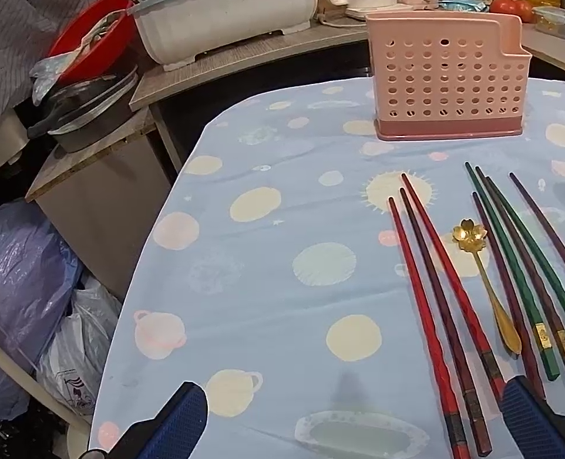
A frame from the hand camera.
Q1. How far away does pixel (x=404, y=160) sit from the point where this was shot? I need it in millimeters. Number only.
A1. 361

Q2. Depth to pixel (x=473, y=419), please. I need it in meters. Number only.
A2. 0.157

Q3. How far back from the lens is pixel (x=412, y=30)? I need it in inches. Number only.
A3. 12.3

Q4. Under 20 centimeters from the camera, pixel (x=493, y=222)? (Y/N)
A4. N

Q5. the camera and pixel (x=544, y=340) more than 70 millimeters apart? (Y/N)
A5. Y

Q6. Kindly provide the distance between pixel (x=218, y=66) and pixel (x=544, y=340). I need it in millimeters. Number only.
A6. 668

